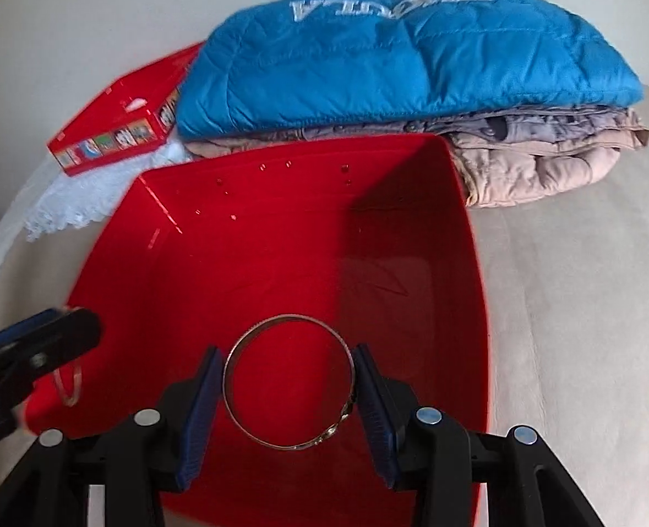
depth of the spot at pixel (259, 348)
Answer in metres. 0.215 m.
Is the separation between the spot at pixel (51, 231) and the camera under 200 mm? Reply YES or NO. NO.
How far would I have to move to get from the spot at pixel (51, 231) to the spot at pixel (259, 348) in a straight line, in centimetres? 39.2 cm.
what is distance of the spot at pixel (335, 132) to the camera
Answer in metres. 0.278 m.
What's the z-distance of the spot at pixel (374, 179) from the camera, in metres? 0.243 m.
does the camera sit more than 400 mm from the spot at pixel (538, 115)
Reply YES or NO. NO.
